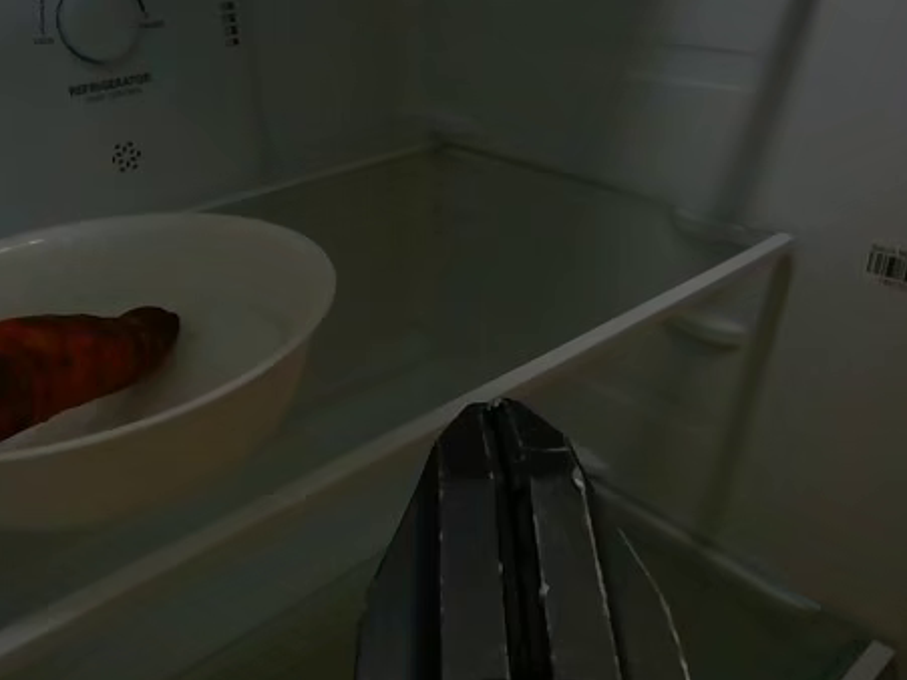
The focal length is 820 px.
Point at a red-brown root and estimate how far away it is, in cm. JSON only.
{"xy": [1, 379], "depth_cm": 20.2}
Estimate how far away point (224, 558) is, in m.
0.232
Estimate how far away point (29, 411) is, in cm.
21.2
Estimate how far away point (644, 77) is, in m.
0.435
